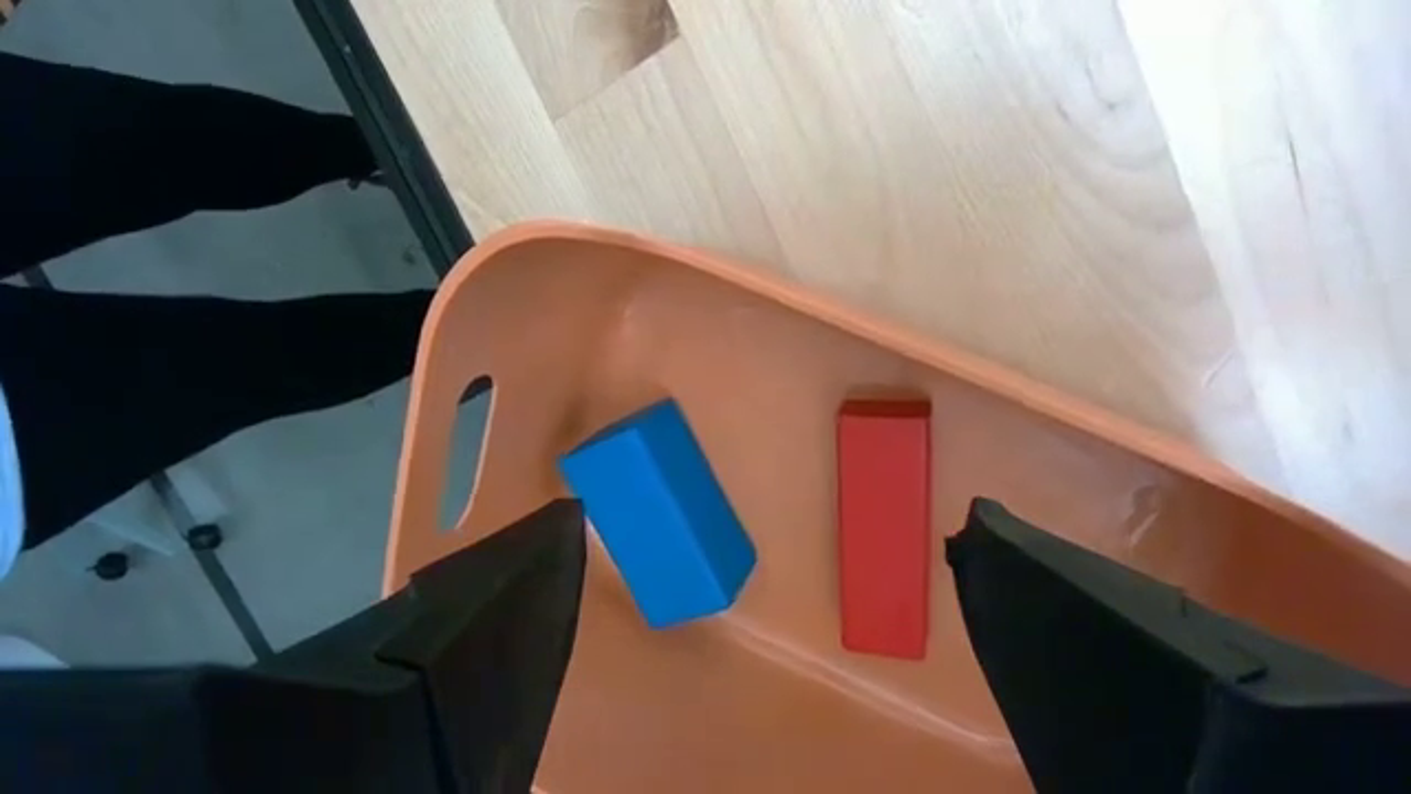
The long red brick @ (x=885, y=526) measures 2.5 cm across.
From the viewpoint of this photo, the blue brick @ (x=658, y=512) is 20.4 cm away.
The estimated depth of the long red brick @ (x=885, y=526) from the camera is 20.0 cm.
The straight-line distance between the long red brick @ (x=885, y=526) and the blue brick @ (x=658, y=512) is 6.4 cm.
